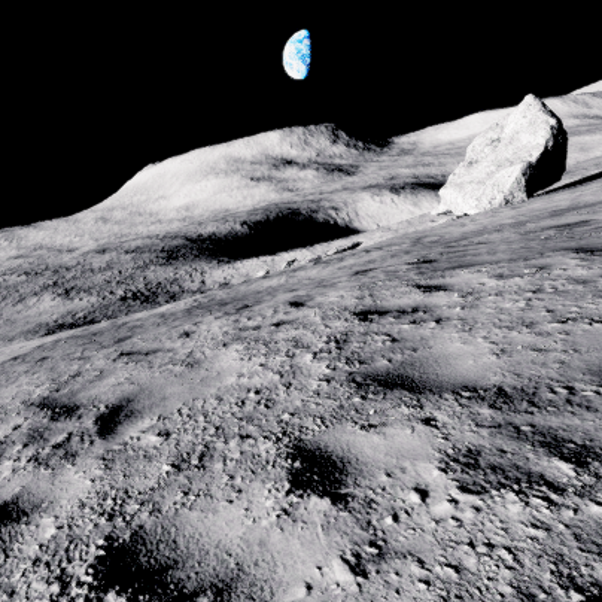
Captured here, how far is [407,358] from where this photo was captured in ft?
13.1

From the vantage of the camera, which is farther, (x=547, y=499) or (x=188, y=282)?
(x=188, y=282)

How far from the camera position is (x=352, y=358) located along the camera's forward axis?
14.1 ft

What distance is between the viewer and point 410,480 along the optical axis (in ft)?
7.76

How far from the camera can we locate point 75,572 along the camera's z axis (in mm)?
2140

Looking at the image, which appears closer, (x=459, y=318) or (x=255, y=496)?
(x=255, y=496)

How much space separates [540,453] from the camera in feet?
7.79

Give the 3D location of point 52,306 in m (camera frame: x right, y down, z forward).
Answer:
(-36.26, 0.86, 66.62)

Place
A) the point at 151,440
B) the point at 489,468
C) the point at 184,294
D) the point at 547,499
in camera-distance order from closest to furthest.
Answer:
1. the point at 547,499
2. the point at 489,468
3. the point at 151,440
4. the point at 184,294

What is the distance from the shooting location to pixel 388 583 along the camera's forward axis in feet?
5.83

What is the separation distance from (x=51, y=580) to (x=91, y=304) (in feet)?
218

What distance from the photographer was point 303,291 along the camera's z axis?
1042cm

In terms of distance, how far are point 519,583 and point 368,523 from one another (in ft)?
2.05

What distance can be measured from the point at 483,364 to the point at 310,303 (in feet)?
13.3

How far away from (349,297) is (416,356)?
9.75ft

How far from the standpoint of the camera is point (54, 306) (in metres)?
66.4

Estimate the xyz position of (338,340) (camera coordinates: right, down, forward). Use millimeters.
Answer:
(368, 413, 4924)

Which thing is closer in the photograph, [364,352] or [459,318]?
[364,352]

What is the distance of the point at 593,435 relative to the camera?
2.43 m

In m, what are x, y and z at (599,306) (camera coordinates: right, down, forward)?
(2.49, 0.05, 4.24)

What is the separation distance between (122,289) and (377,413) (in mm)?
72211

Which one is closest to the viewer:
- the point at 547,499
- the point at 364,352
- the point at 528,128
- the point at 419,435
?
the point at 547,499

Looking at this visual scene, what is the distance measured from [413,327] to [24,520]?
11.9 feet
